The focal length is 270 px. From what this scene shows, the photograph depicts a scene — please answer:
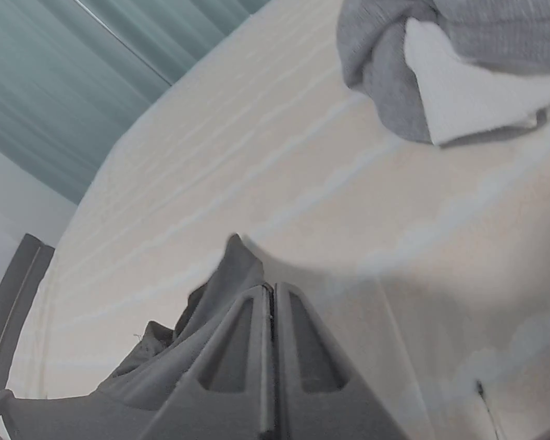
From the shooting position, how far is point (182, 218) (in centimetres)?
34.6

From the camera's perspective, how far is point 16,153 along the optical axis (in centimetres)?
163.7

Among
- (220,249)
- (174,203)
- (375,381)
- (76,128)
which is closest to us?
(375,381)

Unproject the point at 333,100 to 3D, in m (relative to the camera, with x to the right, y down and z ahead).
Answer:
(0.062, -0.121, 0.258)

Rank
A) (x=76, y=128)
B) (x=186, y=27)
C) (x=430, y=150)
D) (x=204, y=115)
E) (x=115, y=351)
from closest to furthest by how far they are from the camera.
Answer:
(x=430, y=150), (x=115, y=351), (x=204, y=115), (x=186, y=27), (x=76, y=128)

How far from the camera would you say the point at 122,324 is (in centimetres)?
31.8

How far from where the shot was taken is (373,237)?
0.17 meters

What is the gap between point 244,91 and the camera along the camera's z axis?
430 mm

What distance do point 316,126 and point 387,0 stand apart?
133 mm

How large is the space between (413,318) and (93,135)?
202.9 centimetres

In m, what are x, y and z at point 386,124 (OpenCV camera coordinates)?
(0.086, -0.069, 0.187)

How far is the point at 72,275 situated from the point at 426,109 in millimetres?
754

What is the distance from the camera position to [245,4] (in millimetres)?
993

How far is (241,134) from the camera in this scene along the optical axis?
0.35 m

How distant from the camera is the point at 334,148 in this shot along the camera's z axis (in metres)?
0.23

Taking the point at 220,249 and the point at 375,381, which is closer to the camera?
the point at 375,381

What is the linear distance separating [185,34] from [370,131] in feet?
4.33

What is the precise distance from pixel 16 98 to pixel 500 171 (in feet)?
7.64

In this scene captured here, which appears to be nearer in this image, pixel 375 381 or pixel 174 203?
pixel 375 381

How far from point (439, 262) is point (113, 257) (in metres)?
0.49

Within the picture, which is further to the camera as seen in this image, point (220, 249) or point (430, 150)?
point (220, 249)

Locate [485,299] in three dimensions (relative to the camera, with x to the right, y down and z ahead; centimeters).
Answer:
(10.2, 4.4, 11.6)

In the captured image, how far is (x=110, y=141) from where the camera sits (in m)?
1.61
